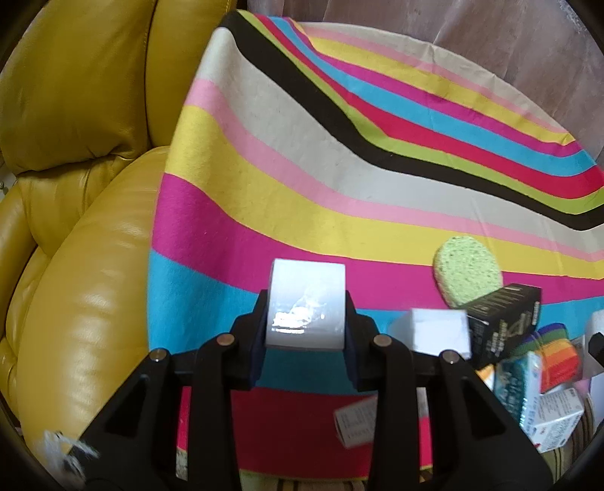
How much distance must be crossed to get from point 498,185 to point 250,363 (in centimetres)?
40.7

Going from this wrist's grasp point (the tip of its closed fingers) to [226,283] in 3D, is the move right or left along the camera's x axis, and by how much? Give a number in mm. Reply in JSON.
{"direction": "left", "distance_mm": 50}

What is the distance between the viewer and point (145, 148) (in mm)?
234

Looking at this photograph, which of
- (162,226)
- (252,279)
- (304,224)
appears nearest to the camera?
(162,226)

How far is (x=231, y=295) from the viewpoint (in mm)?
144

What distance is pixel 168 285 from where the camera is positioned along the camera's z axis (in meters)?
0.107

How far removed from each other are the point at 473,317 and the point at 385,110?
1.102 feet

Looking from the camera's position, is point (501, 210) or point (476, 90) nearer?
point (501, 210)

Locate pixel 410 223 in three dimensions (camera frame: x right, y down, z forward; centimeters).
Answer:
(10.2, -1.3, 20.8)

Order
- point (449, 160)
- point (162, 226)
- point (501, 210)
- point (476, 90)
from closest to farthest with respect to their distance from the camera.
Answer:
point (162, 226) → point (501, 210) → point (449, 160) → point (476, 90)

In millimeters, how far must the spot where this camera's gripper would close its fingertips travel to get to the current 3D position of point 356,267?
63

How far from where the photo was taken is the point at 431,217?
21.5cm

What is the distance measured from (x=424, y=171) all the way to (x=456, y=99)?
0.902 feet

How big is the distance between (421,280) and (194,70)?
317 millimetres

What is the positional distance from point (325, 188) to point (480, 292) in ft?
0.553

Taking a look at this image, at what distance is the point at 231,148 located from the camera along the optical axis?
143 mm

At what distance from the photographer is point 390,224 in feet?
0.670

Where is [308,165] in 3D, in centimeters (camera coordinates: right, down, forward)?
(0.3, -6.3, 19.9)

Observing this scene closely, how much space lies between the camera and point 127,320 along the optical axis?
0.398 ft

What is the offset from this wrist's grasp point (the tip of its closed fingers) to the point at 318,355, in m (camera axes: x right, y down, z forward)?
(0.009, 0.043, 0.008)

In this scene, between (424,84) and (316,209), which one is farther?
(424,84)

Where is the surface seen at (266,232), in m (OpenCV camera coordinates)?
(-0.028, -0.003, 0.167)

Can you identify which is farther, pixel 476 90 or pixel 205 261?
pixel 476 90

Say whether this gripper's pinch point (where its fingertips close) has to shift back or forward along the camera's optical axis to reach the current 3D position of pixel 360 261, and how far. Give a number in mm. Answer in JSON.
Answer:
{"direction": "forward", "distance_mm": 51}

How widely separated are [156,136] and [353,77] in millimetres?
324

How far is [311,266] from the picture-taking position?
0.102 m

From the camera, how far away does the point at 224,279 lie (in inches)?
5.52
